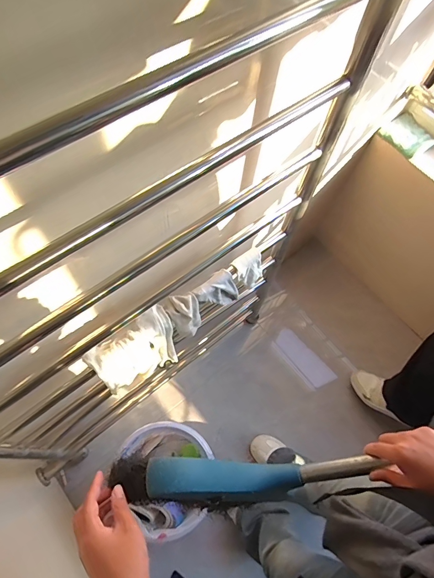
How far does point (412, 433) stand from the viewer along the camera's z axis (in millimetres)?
459

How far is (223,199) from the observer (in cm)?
74.2

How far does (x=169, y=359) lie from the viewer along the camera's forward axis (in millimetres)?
811

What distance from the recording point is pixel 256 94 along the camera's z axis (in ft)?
1.87

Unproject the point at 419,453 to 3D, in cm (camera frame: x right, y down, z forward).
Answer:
(24.4, 19.7, 43.8)

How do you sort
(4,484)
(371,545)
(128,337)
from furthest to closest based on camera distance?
(4,484)
(128,337)
(371,545)

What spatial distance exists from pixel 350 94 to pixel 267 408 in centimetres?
103.7

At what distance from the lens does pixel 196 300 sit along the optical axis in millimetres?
770

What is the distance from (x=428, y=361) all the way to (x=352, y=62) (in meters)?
0.82

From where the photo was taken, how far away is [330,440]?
120.3 cm

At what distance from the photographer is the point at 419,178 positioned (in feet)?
3.46

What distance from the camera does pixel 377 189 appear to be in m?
1.21

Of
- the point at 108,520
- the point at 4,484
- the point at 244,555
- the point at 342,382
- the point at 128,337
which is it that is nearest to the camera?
the point at 108,520

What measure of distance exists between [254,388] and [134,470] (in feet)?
2.94

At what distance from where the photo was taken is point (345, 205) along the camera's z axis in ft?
4.45

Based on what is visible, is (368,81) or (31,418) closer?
(31,418)

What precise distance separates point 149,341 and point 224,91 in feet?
1.57

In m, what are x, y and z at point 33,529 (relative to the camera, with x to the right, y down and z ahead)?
(-0.501, 0.656, 0.993)

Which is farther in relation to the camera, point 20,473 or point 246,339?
point 246,339

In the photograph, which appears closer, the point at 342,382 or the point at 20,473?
the point at 20,473

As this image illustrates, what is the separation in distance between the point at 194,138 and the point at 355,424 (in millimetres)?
1102

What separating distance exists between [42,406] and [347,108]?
34.33 inches

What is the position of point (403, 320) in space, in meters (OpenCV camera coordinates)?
(0.740, 0.126, 1.443)
